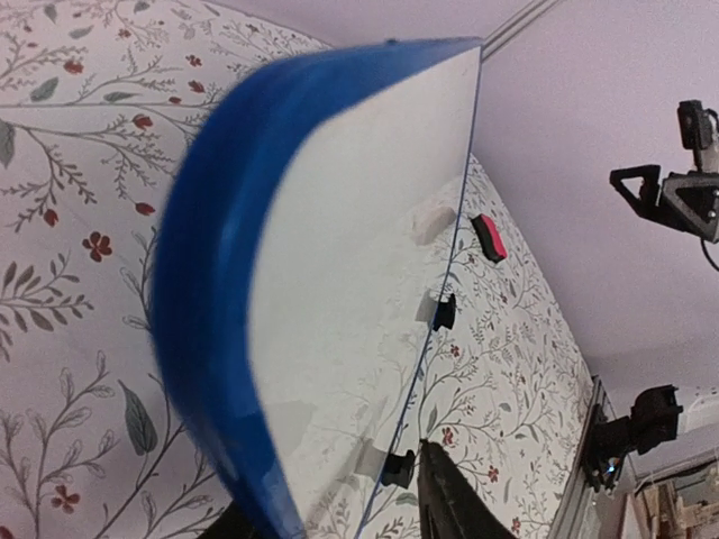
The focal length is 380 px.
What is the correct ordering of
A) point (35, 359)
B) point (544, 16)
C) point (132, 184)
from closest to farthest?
point (35, 359)
point (132, 184)
point (544, 16)

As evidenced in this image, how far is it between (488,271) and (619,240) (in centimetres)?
36.7

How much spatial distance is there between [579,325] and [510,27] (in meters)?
0.65

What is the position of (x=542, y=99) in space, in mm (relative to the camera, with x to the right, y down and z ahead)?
(390, -346, 688)

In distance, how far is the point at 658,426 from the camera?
15.84 inches

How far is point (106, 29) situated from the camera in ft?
0.76

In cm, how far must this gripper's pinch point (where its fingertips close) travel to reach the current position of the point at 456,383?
25.0

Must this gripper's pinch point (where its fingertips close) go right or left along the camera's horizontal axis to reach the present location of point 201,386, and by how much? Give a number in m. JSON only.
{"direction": "left", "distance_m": 0.016}

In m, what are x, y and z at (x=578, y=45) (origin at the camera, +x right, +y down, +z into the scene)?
(0.463, -0.457, 0.617)

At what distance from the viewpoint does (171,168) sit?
0.736 feet

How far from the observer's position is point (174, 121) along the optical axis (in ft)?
0.80

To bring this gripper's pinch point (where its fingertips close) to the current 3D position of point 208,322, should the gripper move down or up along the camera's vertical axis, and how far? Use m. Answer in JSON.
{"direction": "up", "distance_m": 0.046}

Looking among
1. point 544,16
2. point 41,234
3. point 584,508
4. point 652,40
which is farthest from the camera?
point 544,16

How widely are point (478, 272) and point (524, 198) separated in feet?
1.21

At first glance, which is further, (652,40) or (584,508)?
(652,40)

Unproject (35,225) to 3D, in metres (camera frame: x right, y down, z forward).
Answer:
(-0.162, -0.020, 0.146)

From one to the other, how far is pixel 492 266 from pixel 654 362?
0.46 metres

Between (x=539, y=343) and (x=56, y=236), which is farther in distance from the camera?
(x=539, y=343)

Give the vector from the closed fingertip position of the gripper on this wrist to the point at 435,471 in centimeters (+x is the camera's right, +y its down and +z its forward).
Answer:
(1.8, -0.5, -1.6)

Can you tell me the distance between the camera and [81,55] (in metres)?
0.21

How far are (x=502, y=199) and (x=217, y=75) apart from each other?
0.64m

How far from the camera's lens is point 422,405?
0.28 m

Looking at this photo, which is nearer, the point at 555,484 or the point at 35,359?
the point at 35,359

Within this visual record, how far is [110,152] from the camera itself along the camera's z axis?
19.6 cm

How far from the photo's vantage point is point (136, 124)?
21.9 cm

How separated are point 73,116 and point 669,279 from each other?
87.6 cm

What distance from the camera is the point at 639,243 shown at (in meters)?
0.60
